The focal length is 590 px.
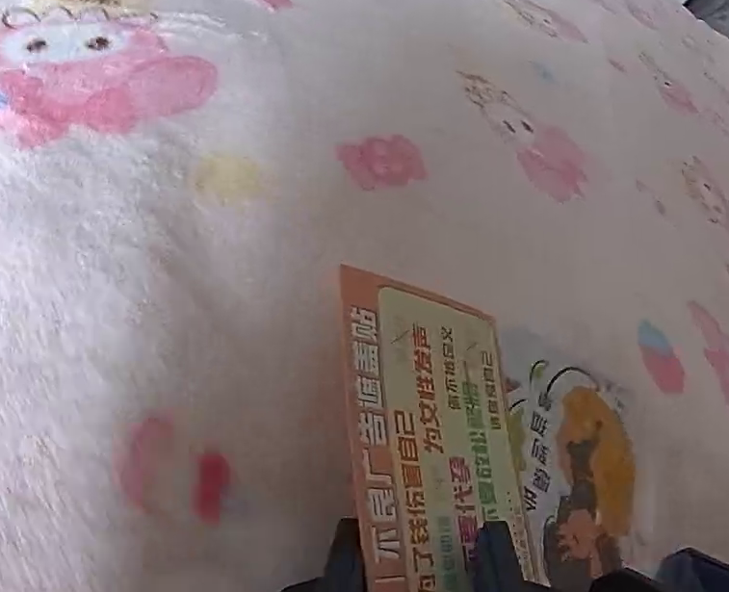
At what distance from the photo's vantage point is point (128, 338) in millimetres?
112

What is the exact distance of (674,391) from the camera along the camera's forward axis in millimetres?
202

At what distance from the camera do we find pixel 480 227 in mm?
190

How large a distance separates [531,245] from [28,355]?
161 millimetres

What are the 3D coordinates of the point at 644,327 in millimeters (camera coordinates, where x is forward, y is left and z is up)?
(216, -110, -10)

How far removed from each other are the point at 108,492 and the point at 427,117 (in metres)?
0.171

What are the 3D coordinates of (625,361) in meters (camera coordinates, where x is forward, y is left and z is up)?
(0.195, -0.092, -0.021)

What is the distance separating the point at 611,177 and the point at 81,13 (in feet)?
0.847

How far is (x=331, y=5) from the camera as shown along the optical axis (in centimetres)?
23.3

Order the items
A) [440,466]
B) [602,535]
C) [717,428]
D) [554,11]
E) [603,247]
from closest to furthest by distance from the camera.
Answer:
[440,466], [602,535], [717,428], [603,247], [554,11]

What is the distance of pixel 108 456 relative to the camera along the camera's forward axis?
0.320ft

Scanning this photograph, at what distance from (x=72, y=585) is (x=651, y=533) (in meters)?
0.158

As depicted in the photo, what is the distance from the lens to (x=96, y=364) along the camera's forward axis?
106 millimetres

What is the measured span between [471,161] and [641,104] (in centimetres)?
27.7

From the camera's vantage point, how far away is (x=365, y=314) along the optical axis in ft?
0.414

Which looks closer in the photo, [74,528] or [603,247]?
[74,528]

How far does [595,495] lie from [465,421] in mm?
57

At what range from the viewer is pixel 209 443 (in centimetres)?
10.9

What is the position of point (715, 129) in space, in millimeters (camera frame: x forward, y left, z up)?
(520, -354, 187)

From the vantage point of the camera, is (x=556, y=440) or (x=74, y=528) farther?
(x=556, y=440)

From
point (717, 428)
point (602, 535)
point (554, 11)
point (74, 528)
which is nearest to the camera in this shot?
point (74, 528)

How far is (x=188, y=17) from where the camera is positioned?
0.591ft

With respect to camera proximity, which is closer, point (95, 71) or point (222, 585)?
point (222, 585)
